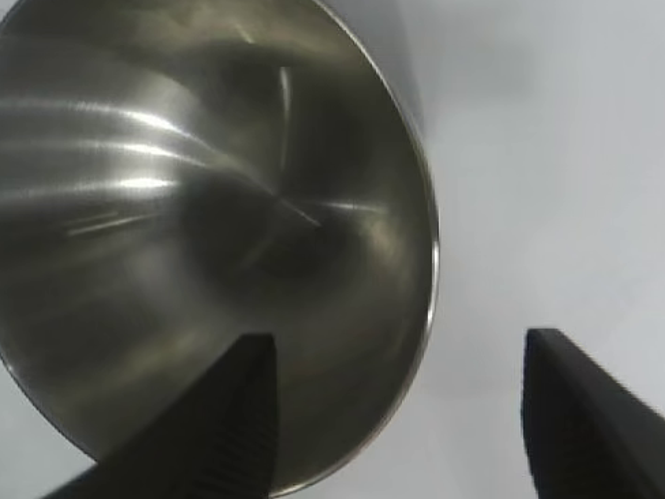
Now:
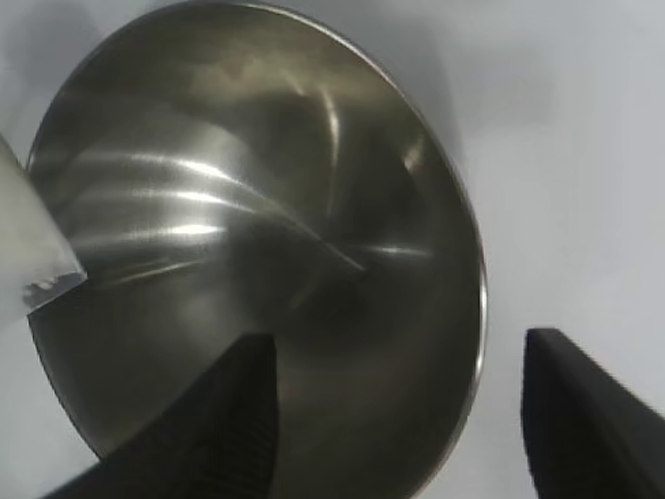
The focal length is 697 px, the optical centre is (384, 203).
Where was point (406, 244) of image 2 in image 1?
[362, 201]
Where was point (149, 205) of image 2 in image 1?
[95, 157]
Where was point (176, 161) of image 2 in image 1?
[123, 112]
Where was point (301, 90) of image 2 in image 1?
[251, 39]
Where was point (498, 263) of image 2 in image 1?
[452, 220]
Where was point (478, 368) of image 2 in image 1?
[429, 321]
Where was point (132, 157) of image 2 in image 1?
[77, 106]
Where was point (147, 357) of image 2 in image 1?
[95, 312]
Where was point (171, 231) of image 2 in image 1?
[119, 184]
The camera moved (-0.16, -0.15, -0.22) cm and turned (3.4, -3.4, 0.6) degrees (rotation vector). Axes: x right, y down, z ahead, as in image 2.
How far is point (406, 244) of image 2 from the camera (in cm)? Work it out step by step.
In image 1: (362, 201)
Lens distortion: small
Without the rotation = (362, 201) rotated by (-3.4, 3.4, -0.6) degrees = (404, 242)
Shift in x = 404 - 406 = -2 px, too small to triangulate
Estimated depth ~ 31.6 cm
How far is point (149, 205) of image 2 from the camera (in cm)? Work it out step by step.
In image 1: (95, 157)
Lens distortion: small
Without the rotation = (95, 157) rotated by (-3.4, 3.4, -0.6) degrees = (143, 202)
Shift in x = 143 - 149 = -6 px, too small to triangulate
Estimated depth ~ 31.7 cm
